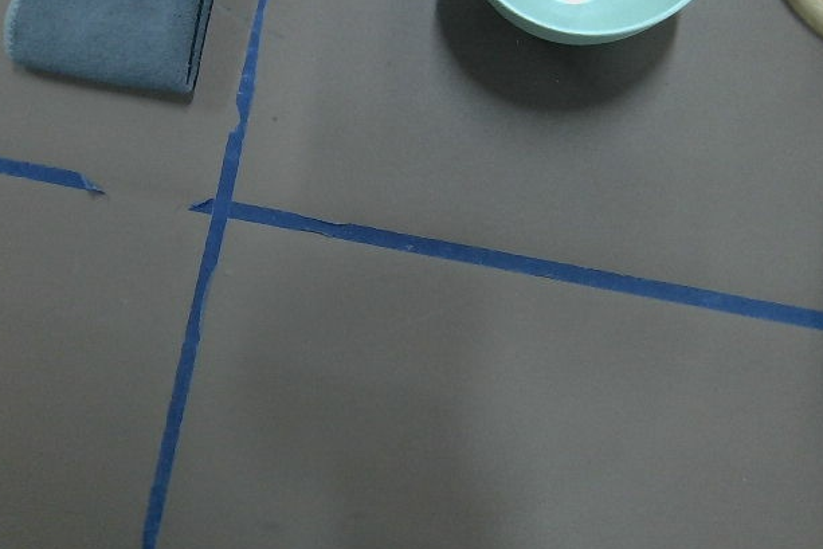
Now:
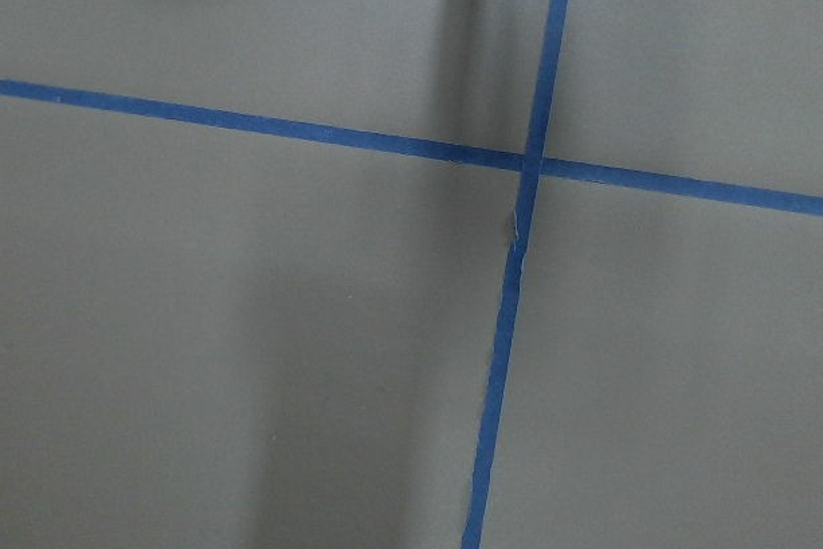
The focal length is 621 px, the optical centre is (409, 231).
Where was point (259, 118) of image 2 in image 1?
[638, 280]
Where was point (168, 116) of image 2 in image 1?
[535, 273]
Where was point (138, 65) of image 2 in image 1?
[501, 216]
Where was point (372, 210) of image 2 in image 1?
[766, 385]
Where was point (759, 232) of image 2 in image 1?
out of view
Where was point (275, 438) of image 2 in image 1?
out of view
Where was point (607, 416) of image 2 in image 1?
out of view
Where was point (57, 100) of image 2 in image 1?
[409, 249]
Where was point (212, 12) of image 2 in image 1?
[584, 163]
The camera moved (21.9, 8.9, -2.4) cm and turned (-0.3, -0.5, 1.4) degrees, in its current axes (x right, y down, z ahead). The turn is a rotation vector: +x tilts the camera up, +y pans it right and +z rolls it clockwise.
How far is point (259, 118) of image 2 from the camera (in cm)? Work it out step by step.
In image 1: (638, 280)
Lens distortion: small
Corrected for the turn = (638, 280) rotated by (0.3, 0.5, -1.4) degrees = (645, 271)
Shift in x = 645 - 259 = 386 px
Pixels from centre = 645 - 409 = 236 px
Depth = (focal length * move right - pixels from centre * move ahead) / shift = (621 * 21.9 - 236 * (-2.4)) / 386 = (13599.9 - (-566.4)) / 386 = 14166.3 / 386 = 36.7 cm
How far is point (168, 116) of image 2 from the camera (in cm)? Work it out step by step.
In image 1: (535, 273)
Lens distortion: small
Corrected for the turn = (535, 273) rotated by (0.3, 0.5, -1.4) degrees = (542, 267)
Shift in x = 542 - 168 = 374 px
Pixels from centre = 542 - 409 = 133 px
Depth = (focal length * move right - pixels from centre * move ahead) / shift = (621 * 21.9 - 133 * (-2.4)) / 374 = (13599.9 - (-319.2)) / 374 = 13919.1 / 374 = 37.2 cm
